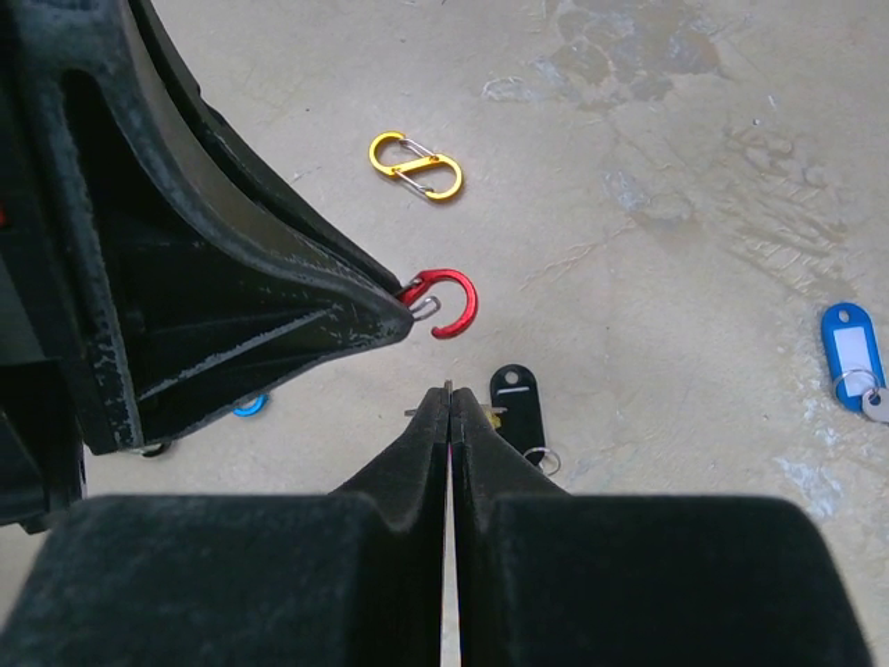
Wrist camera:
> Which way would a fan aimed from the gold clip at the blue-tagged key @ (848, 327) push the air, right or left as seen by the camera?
Right.
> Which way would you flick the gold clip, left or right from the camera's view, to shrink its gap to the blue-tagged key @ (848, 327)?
Right.
